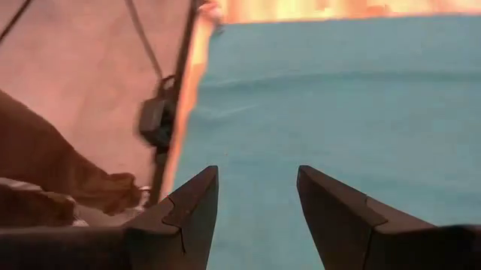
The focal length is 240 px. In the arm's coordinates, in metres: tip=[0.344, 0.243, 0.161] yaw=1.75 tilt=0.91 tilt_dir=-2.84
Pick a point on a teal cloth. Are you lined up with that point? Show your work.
Teal cloth: pixel (344, 97)
Where the gripper would land if lowered vertically: (274, 236)
Gap right in the picture: about 0.104 m
Gap up in the picture: about 0.171 m
Picture right, in the arm's axes = (cos(yaw), sin(yaw)) = (cos(1.75), sin(1.75)) = (-0.178, 0.984)
Picture up, in the arm's axes = (-sin(yaw), cos(yaw)) = (-0.984, -0.178)
Move = gap right * picture right + gap up * picture up = 0.104 * (-0.178, 0.984) + 0.171 * (-0.984, -0.178) = (-0.187, 0.072) m
New position = tip + move = (0.344, 0.243) + (-0.187, 0.072) = (0.157, 0.315) m
Length of the move = sqrt((-0.187)^2 + 0.072^2) = 0.200 m
Lined up (within 0.02 m)? 0.200 >= 0.02, so no
